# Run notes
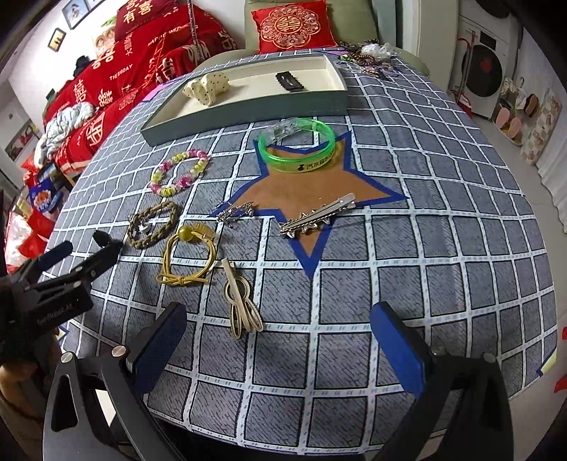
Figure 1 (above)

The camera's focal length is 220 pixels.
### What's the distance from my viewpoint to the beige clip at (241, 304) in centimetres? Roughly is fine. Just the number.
14

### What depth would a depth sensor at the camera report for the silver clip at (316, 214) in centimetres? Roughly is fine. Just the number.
16

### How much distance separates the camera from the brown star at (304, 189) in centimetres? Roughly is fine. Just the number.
18

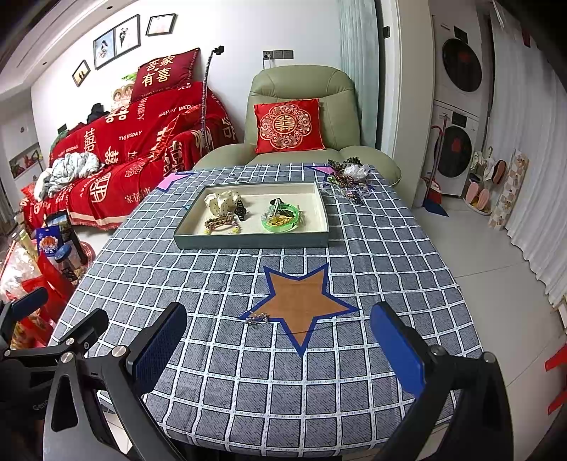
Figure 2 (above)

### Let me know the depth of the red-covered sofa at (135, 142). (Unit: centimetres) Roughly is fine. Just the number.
149

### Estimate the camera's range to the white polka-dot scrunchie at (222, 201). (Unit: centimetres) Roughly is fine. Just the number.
46

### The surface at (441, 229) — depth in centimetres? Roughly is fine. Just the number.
130

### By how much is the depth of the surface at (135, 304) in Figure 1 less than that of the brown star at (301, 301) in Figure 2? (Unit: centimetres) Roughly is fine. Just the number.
15

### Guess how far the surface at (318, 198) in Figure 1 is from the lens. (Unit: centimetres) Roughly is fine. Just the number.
17

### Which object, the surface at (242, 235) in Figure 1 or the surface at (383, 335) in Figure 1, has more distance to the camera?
surface at (242, 235) in Figure 1

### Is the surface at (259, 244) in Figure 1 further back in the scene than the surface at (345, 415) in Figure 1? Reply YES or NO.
YES

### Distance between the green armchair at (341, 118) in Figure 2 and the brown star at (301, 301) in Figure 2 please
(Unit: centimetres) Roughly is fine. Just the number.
132

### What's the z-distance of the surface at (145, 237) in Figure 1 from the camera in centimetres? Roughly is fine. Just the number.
18

